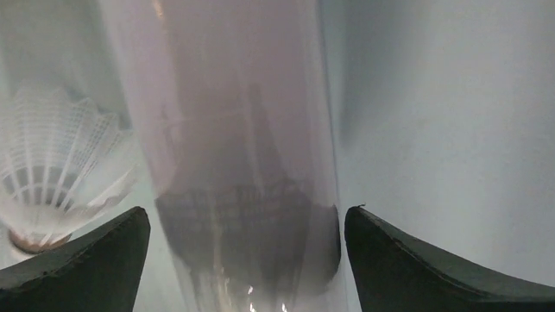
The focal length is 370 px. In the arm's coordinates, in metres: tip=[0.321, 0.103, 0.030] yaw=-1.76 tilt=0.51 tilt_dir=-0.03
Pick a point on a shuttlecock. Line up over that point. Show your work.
Shuttlecock: at (48, 161)
Where the gripper would land: (244, 215)
Gap right in the image ~ -0.096 m
Gap up in the image ~ 0.012 m
Image right, in the arm's axes = (cos(yaw), sin(yaw)) = (cos(-1.76), sin(-1.76)) = (-0.188, -0.982)
Image up, in the arm's axes = (-sin(yaw), cos(yaw)) = (0.982, -0.188)
Move = gap right * image right + gap up * image up = -0.096 * (-0.188, -0.982) + 0.012 * (0.982, -0.188) = (0.030, 0.092) m
Target = tip + move = (0.321, 0.103) + (0.030, 0.092) = (0.351, 0.195) m
Length of the move = sqrt(0.030**2 + 0.092**2) = 0.097 m
Already lined up (within 0.02 m)? 0.097 >= 0.02, so no
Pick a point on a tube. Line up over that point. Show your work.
Tube: at (214, 23)
Where the gripper would land: (244, 215)
Gap right in the image ~ -0.005 m
Gap up in the image ~ 0.071 m
Image right, in the arm's axes = (cos(yaw), sin(yaw)) = (cos(-1.76), sin(-1.76)) = (-0.188, -0.982)
Image up, in the arm's axes = (-sin(yaw), cos(yaw)) = (0.982, -0.188)
Move = gap right * image right + gap up * image up = -0.005 * (-0.188, -0.982) + 0.071 * (0.982, -0.188) = (0.071, -0.008) m
Target = tip + move = (0.321, 0.103) + (0.071, -0.008) = (0.392, 0.095) m
Length of the move = sqrt(0.071**2 + (-0.008)**2) = 0.071 m
Already lined up (within 0.02 m)? 0.071 >= 0.02, so no
